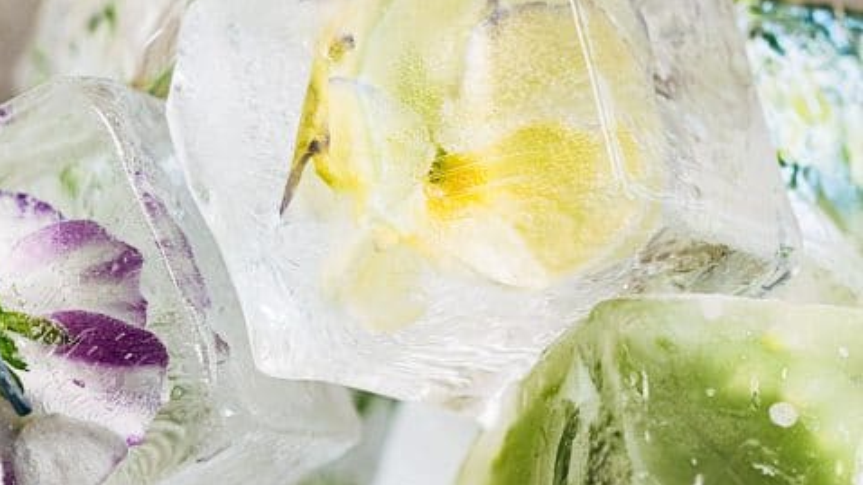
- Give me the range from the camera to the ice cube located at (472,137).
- 9.7 inches
